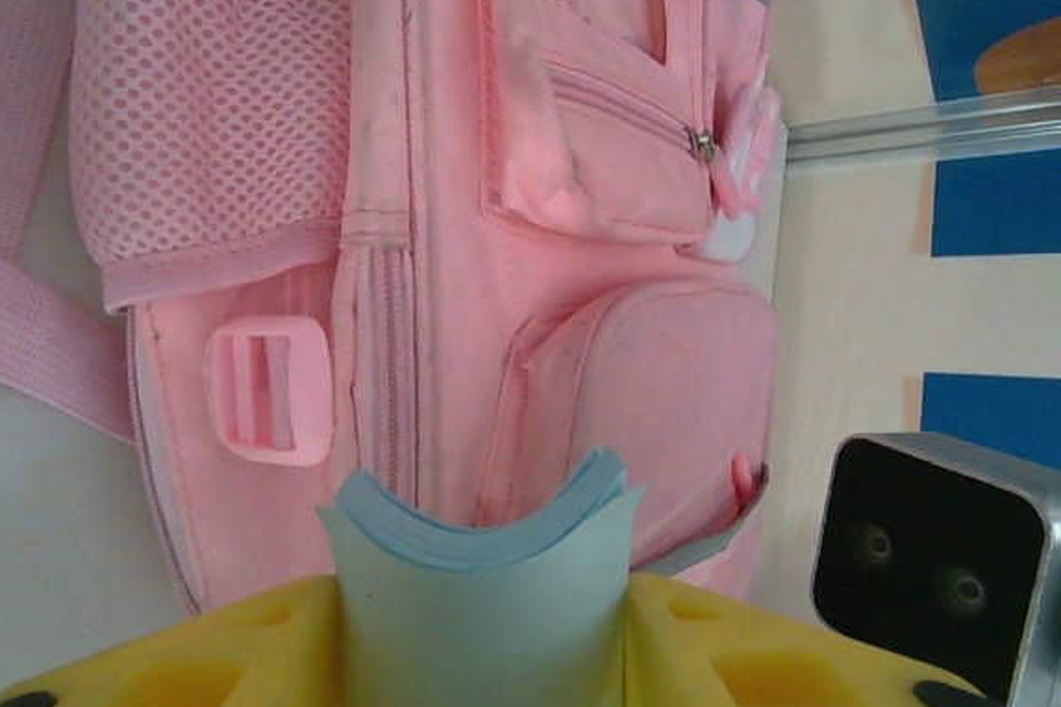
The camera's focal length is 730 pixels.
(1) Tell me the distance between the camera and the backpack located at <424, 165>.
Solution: Approximately 6 inches.
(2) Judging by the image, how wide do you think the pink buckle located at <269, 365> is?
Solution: Approximately 1 inch.
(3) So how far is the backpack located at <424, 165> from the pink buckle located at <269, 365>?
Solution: Approximately 2 inches.
